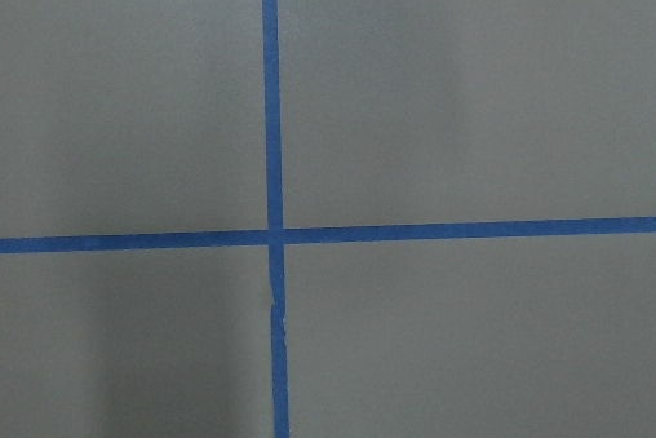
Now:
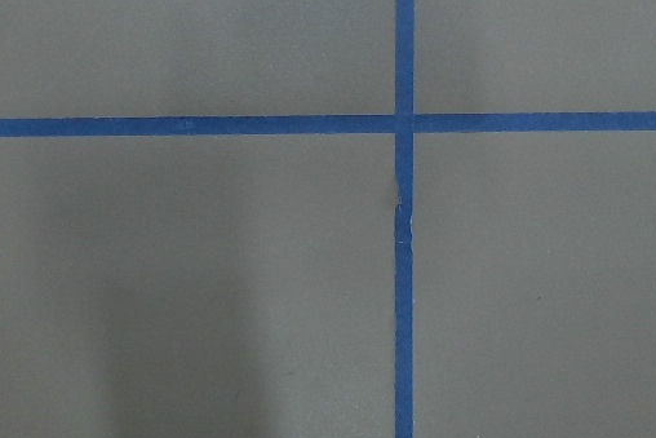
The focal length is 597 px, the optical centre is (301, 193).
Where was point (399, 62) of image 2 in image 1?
[271, 186]
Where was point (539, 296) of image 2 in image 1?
[395, 382]
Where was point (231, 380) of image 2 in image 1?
out of view
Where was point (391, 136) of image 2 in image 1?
[265, 247]
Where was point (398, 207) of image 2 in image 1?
[273, 308]
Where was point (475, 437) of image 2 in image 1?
out of view
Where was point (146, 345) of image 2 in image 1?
[58, 433]
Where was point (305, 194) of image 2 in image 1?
[194, 298]
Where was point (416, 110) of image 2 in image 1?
[285, 225]
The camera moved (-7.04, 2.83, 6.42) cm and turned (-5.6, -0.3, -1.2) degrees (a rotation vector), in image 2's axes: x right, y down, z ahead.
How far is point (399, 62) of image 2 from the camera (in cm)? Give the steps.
Same point in image 1: (271, 186)
Lens distortion: small
Corrected for the turn = (271, 186) rotated by (5.6, 0.3, 1.2) degrees = (275, 127)
Shift in x = 275 - 399 = -124 px
Pixels from centre = 275 - 301 = -26 px
Depth = (focal length * move right - pixels from centre * move ahead) / shift = (597 * (-7.04) - (-26) * 6.42) / (-124) = (-4202.88 - (-166.92)) / (-124) = -4035.96 / (-124) = 32.5 cm
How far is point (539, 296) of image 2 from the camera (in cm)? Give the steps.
Same point in image 1: (395, 382)
Lens distortion: small
Corrected for the turn = (395, 382) rotated by (5.6, 0.3, 1.2) degrees = (392, 322)
Shift in x = 392 - 539 = -147 px
Pixels from centre = 392 - 301 = 91 px
Depth = (focal length * move right - pixels from centre * move ahead) / shift = (597 * (-7.04) - 91 * 6.42) / (-147) = (-4202.88 - 584.22) / (-147) = -4787.1 / (-147) = 32.6 cm
